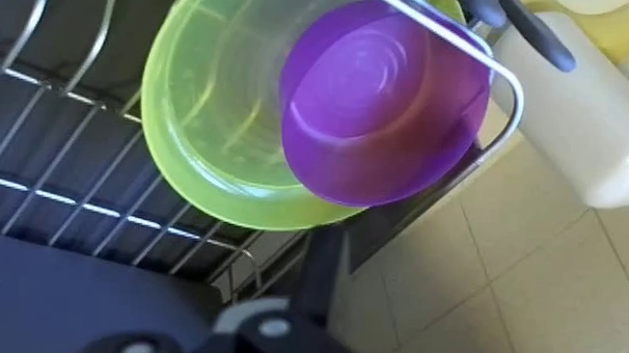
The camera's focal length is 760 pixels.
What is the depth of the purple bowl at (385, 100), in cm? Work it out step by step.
Actual size ≈ 11.6 cm
Edges: (287, 60), (456, 164)
Apparent size = √((456 - 287)² + (164 - 60)²) = 198 px
Depth = focal length · actual size / apparent size = 760 · 11.6 / 198 = 44.5 cm
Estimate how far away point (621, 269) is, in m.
0.53
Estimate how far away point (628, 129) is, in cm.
47.2
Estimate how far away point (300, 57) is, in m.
0.40
